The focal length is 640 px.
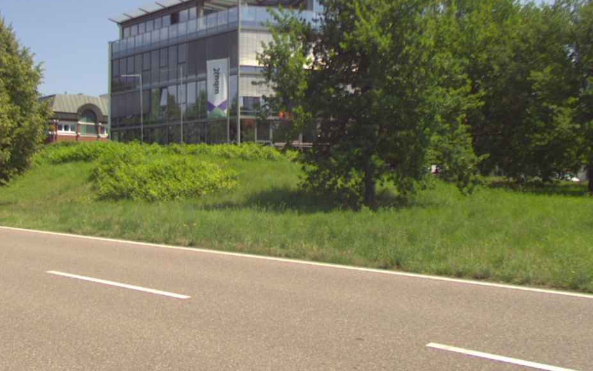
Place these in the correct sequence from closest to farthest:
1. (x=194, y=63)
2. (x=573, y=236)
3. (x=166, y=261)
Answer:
(x=166, y=261) < (x=573, y=236) < (x=194, y=63)

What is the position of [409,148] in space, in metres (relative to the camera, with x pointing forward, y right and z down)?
(22.50, 3.77, -1.25)

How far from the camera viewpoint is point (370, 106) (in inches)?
913

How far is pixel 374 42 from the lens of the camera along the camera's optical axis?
2174 cm

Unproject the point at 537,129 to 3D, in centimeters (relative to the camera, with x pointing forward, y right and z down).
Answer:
(3459, 1207, -281)

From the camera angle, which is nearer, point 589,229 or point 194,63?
point 589,229

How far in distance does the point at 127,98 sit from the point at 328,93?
37.8m

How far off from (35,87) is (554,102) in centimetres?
2549

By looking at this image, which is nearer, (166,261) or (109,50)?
(166,261)

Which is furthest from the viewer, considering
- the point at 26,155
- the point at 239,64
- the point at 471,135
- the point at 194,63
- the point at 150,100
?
the point at 150,100

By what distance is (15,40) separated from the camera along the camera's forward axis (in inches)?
1169

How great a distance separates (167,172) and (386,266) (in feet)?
76.9

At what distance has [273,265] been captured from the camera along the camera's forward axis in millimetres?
10471

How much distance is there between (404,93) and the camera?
25.5 meters

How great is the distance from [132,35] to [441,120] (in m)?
45.6

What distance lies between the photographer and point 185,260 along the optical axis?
10.8 meters

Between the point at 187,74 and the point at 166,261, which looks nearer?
the point at 166,261

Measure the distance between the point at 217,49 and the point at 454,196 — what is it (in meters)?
26.8

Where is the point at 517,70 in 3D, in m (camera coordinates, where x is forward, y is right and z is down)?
(35.55, 11.47, -5.95)

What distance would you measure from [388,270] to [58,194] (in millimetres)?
28368

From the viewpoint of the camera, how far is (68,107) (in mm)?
68561

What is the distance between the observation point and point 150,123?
179ft

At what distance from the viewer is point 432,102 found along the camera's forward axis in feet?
79.6
